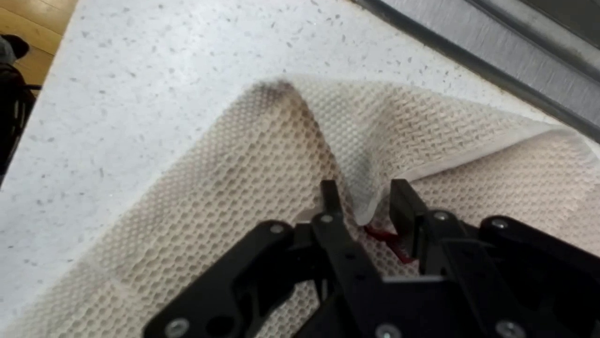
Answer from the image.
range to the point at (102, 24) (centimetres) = 16
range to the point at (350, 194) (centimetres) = 17
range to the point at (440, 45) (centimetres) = 19
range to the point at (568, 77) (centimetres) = 20
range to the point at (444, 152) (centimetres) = 18
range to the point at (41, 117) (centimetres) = 16
